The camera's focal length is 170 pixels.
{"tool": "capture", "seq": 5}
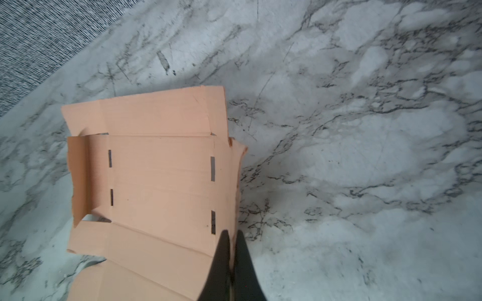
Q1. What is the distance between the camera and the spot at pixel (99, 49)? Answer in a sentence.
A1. The estimated depth of the spot at pixel (99, 49) from the camera is 0.305 m.

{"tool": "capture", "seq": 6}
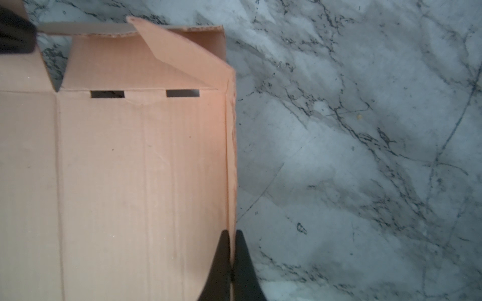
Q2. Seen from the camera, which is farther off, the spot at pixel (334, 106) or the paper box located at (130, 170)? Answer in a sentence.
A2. Between the spot at pixel (334, 106) and the paper box located at (130, 170), the one lying at greater depth is the spot at pixel (334, 106).

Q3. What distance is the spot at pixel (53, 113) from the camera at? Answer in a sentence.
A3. The camera is separated from the spot at pixel (53, 113) by 0.103 m.

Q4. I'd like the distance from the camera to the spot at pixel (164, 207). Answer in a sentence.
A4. The distance between the lens and the spot at pixel (164, 207) is 0.104 m.

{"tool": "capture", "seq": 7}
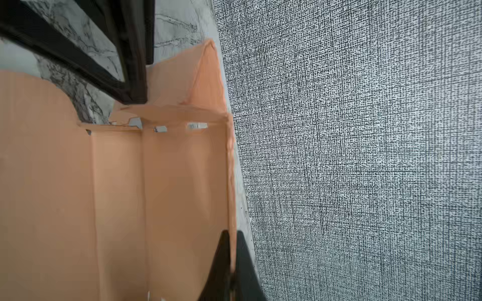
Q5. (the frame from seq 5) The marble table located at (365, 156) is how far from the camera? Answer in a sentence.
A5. The estimated depth of the marble table located at (365, 156) from the camera is 0.141 m.

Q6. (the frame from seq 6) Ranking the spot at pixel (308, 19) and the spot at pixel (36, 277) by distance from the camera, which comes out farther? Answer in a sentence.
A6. For the spot at pixel (308, 19) versus the spot at pixel (36, 277), the deeper object is the spot at pixel (308, 19).

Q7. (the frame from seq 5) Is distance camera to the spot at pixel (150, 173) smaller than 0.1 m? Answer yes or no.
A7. No.

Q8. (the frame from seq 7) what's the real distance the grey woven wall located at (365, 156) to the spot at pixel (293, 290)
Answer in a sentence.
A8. The actual distance between the grey woven wall located at (365, 156) and the spot at pixel (293, 290) is close to 0.415 m.

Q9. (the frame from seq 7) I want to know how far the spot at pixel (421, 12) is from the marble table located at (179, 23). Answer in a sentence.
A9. distance from the spot at pixel (421, 12) to the marble table located at (179, 23) is roughly 0.406 m

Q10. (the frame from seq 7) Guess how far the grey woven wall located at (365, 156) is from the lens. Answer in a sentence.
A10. From the lens, the grey woven wall located at (365, 156) is about 0.360 m away.

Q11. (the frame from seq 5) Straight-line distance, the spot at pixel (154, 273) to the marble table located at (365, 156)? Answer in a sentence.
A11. The marble table located at (365, 156) lies at a distance from the spot at pixel (154, 273) of about 0.223 m.

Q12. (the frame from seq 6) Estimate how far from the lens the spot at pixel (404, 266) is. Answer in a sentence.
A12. The spot at pixel (404, 266) appears at a camera distance of 0.121 m.

